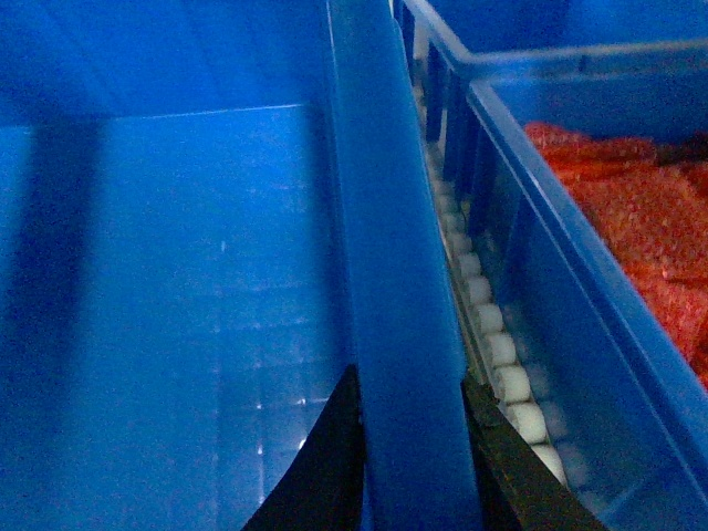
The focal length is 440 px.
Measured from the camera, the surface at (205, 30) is 23.2 centimeters away.
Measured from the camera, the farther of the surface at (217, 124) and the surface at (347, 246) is the surface at (217, 124).
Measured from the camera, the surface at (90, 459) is 21.5 centimeters away.
